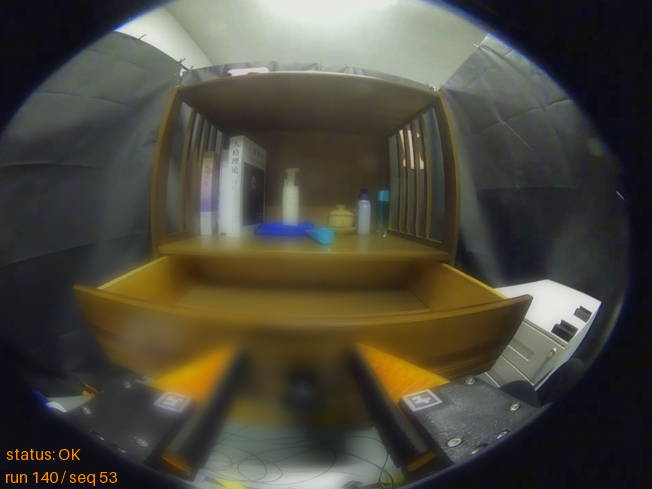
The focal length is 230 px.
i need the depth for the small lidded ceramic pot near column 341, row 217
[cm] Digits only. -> 56.9
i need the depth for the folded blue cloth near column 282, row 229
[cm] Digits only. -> 53.8
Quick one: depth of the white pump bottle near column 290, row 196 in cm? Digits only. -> 56.5
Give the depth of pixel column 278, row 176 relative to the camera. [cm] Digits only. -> 65.4
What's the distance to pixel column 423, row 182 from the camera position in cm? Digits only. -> 48.3
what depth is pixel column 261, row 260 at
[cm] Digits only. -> 45.3
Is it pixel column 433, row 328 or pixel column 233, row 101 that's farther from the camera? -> pixel column 233, row 101
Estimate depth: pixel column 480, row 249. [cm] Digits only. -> 97.4
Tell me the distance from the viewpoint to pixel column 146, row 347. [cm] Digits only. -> 13.7
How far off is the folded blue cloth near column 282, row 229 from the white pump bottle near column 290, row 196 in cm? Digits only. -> 10.6
